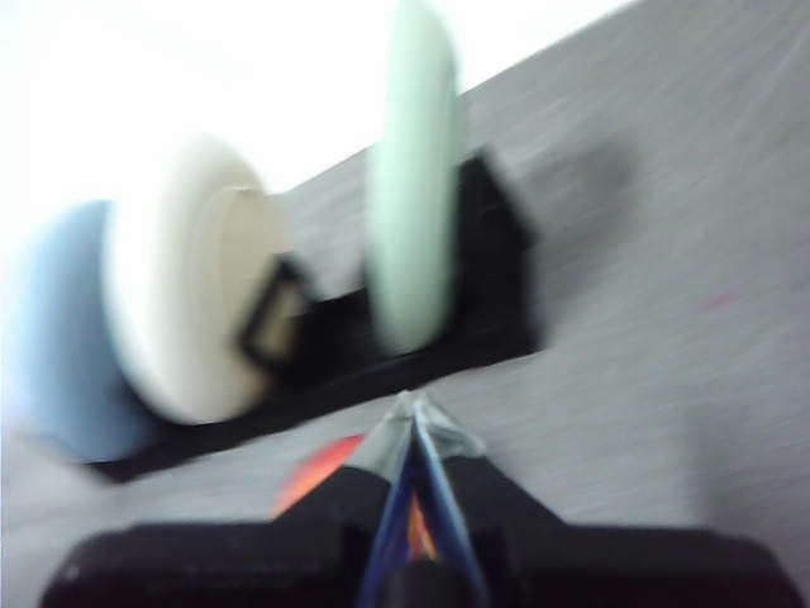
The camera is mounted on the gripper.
1. How far to go forward till I'm level with the blue plate @ (63, 329)? Give it in centimeters.
22.2 cm
2. Gripper needs to go left or right to reach the blue plate @ (63, 329)?
left
